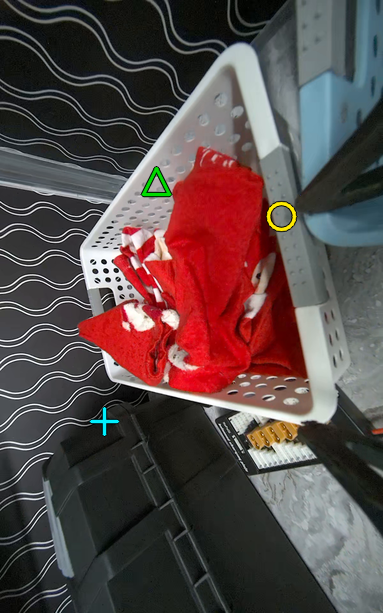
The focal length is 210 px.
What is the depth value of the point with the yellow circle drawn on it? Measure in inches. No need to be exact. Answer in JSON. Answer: {"result_in": 4}
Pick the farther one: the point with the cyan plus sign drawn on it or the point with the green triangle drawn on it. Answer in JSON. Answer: {"result": "point with the cyan plus sign drawn on it"}
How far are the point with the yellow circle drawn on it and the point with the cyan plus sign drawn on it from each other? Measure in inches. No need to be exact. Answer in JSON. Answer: {"result_in": 11}
